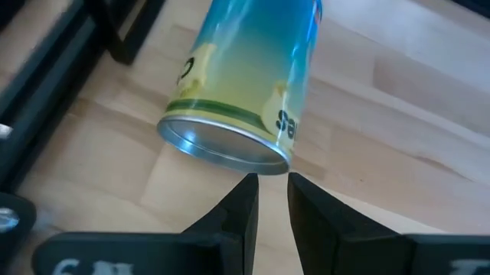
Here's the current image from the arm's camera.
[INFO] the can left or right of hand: left
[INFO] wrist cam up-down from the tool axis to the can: up: 2.8 cm
